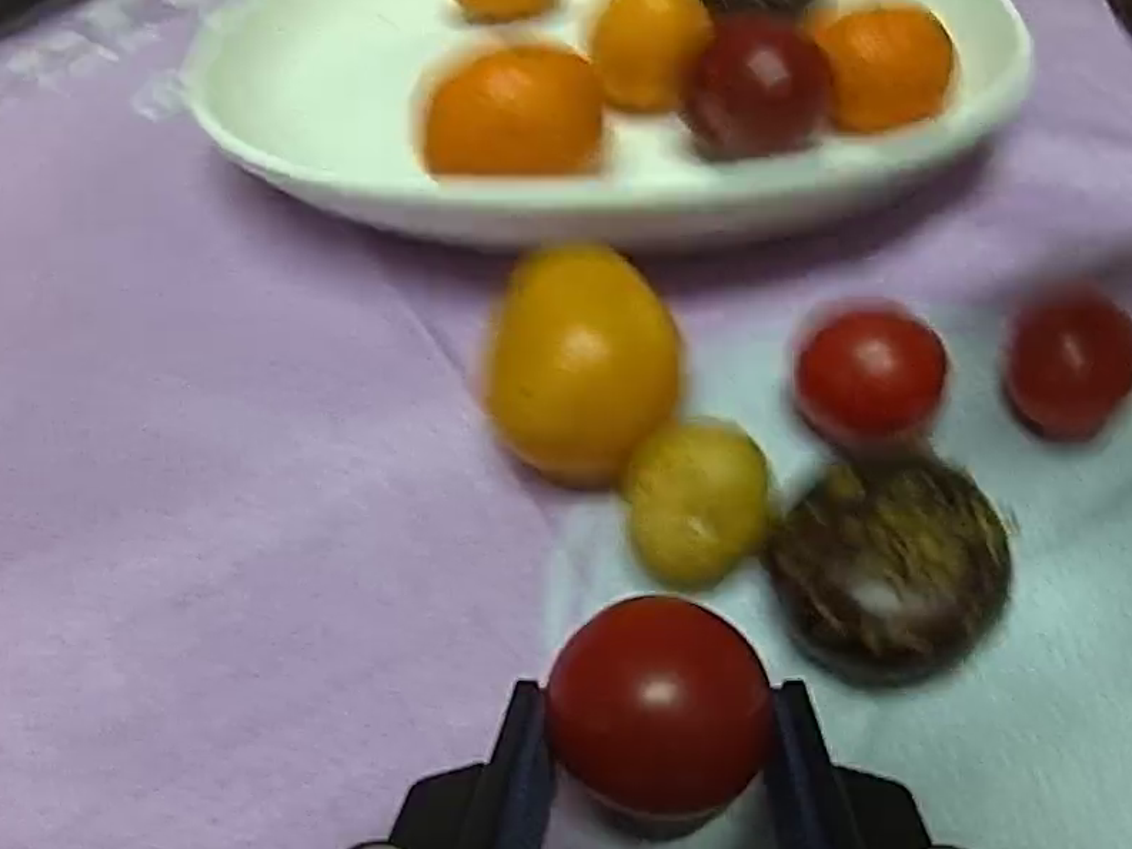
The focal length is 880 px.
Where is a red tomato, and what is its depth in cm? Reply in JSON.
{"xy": [660, 704], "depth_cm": 10.4}
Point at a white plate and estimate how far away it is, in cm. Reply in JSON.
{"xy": [314, 47], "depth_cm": 25.6}
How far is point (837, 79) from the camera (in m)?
0.21
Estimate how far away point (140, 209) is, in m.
0.22
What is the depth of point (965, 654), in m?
0.13
